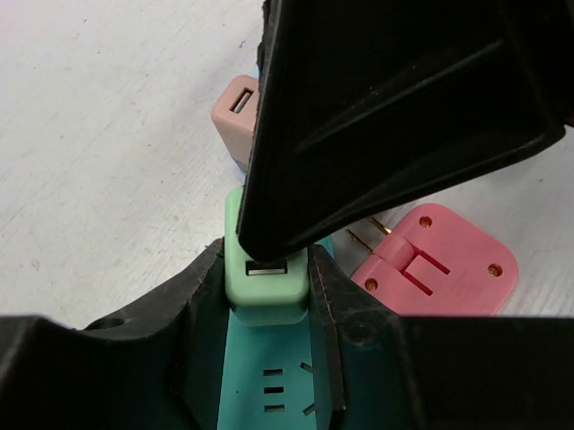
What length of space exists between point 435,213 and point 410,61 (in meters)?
0.120

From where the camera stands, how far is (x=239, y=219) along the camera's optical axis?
0.352 feet

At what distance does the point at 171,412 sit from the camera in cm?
7.1

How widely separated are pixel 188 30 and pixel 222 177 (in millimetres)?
136

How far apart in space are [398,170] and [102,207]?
205 millimetres

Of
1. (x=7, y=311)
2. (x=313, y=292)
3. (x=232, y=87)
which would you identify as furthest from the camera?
(x=7, y=311)

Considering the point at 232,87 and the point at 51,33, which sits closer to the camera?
the point at 232,87

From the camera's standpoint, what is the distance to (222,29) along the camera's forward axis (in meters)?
0.290

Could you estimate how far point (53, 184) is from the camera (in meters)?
0.258

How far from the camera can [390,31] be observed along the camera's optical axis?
7.8cm

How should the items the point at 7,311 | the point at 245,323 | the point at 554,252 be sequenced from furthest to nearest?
1. the point at 7,311
2. the point at 554,252
3. the point at 245,323

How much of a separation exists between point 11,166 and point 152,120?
104mm

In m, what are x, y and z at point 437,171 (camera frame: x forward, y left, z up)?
(0.092, -0.035, 0.010)

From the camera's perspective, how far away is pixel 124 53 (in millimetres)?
298

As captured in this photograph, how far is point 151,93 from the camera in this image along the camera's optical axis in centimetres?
27.7

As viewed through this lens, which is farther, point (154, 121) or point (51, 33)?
point (51, 33)

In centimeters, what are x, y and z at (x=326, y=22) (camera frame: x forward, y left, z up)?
(7.7, -0.8, 3.7)

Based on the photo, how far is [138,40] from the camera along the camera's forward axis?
30.2cm

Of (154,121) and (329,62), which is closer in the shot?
(329,62)

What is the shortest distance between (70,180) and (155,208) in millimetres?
68

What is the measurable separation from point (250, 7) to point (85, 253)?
0.208 m

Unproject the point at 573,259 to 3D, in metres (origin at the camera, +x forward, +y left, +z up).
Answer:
(0.184, -0.133, -0.021)

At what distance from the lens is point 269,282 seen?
0.118 metres
